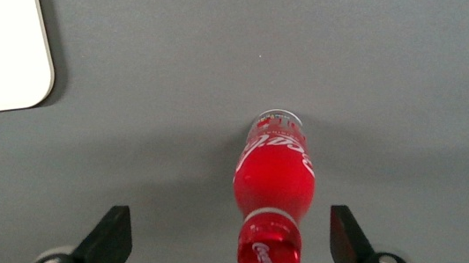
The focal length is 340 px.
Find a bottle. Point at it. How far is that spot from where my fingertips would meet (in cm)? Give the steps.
Where the fingertips would meet: at (226, 212), depth ≈ 15.5 cm
Bottle: at (274, 176), depth ≈ 18.3 cm
Forward = object depth - fingertip depth = 18.3 - 15.5 = 2.8 cm
Right of the fingertips ≈ 2.4 cm
Down from the fingertips ≈ -1.0 cm
Total distance = √(forward² + right² + down²) = √(2.8² + 2.4² + (-1.0)²) = 3.8 cm
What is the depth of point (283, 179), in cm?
18.1
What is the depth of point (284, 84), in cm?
30.2
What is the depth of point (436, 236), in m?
0.32
